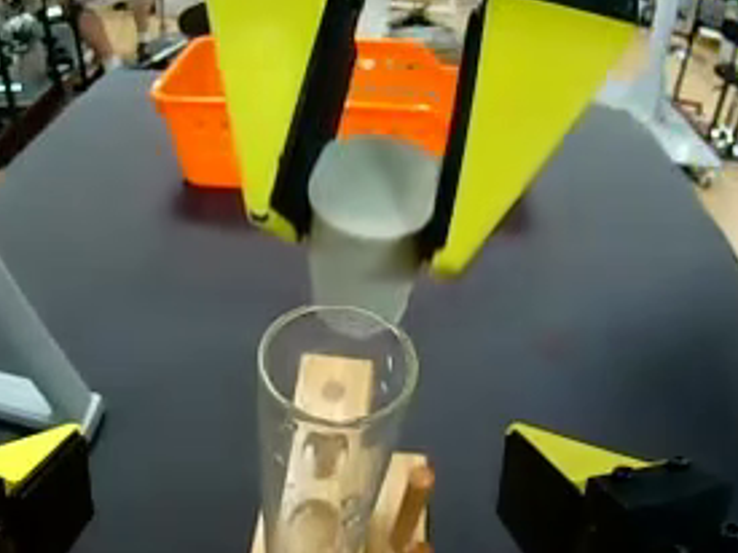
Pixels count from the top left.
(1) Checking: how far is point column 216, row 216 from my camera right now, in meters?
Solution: about 0.433 m
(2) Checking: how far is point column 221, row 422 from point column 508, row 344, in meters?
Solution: about 0.182 m
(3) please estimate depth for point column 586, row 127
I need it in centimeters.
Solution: about 60.4 cm
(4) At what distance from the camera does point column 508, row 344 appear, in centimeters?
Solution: about 35.7 cm
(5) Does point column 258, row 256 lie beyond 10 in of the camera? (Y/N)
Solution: Y
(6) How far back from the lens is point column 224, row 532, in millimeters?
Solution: about 248 mm
